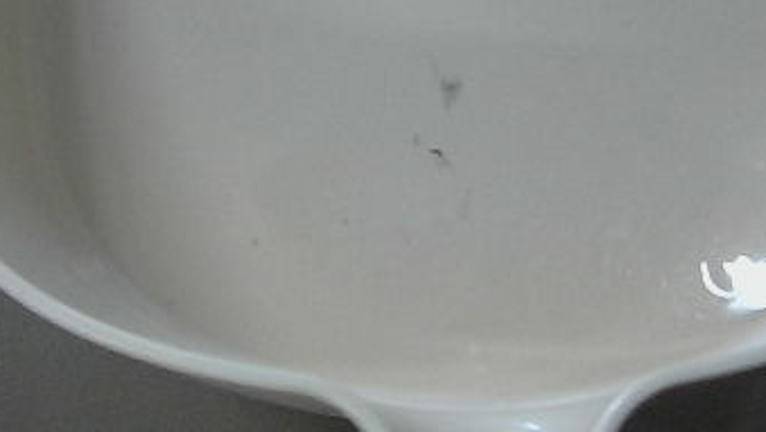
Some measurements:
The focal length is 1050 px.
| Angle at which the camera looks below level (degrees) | 77° |
